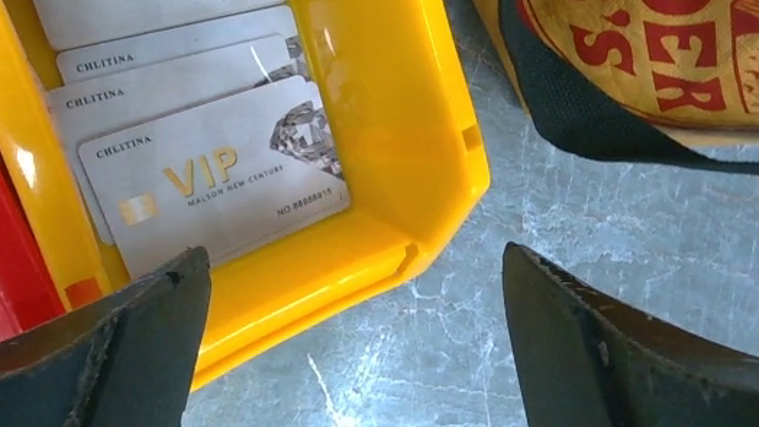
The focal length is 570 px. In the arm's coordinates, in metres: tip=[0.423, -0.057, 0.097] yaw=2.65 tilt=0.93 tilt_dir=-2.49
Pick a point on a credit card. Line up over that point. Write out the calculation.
Credit card: pixel (229, 174)
Going straight down, the gripper lands at: (255, 233)
Error right in the picture ≈ -0.011 m
Error up in the picture ≈ 0.023 m
Picture right, in the arm's axes = (cos(yaw), sin(yaw)) = (cos(2.65), sin(2.65)) = (-0.882, 0.472)
Picture up, in the arm's axes = (-sin(yaw), cos(yaw)) = (-0.472, -0.882)
Move = error right × picture right + error up × picture up = -0.011 × (-0.882, 0.472) + 0.023 × (-0.472, -0.882) = (-0.001, -0.025) m
New position = tip + move = (0.423, -0.057) + (-0.001, -0.025) = (0.422, -0.082) m
Length of the move = √((-0.001)² + (-0.025)²) = 0.025 m
Lined up before the move (within 0.02 m)? 0.025 ≥ 0.02, so no
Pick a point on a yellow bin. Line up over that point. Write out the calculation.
Yellow bin: pixel (368, 7)
Going straight down, the gripper lands at: (255, 233)
Error right in the picture ≈ 0.022 m
Error up in the picture ≈ 0.077 m
Picture right, in the arm's axes = (cos(yaw), sin(yaw)) = (cos(2.65), sin(2.65)) = (-0.882, 0.472)
Picture up, in the arm's axes = (-sin(yaw), cos(yaw)) = (-0.472, -0.882)
Move = error right × picture right + error up × picture up = 0.022 × (-0.882, 0.472) + 0.077 × (-0.472, -0.882) = (-0.056, -0.058) m
New position = tip + move = (0.423, -0.057) + (-0.056, -0.058) = (0.367, -0.115) m
Length of the move = √((-0.056)² + (-0.058)²) = 0.081 m
Lined up before the move (within 0.02 m)? 0.081 ≥ 0.02, so no
